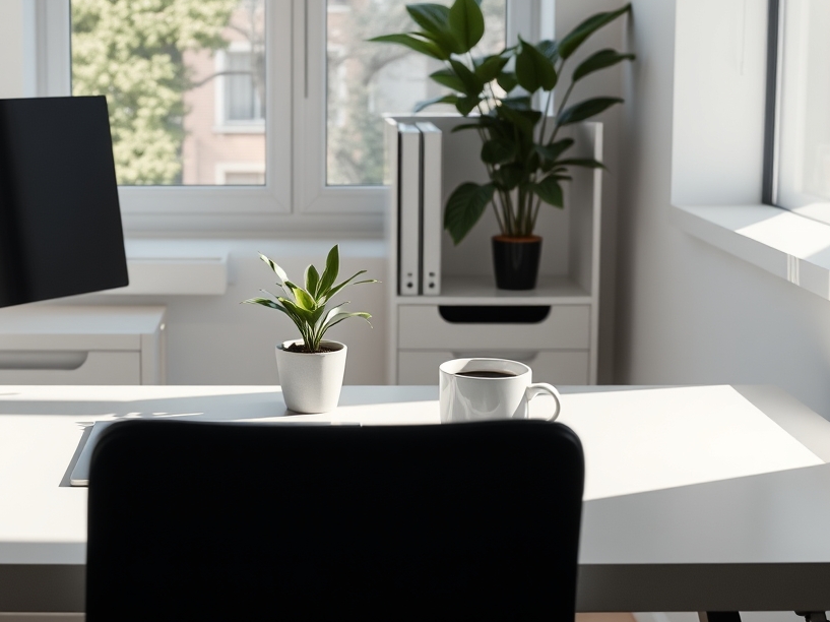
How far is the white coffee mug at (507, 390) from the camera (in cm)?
154.2
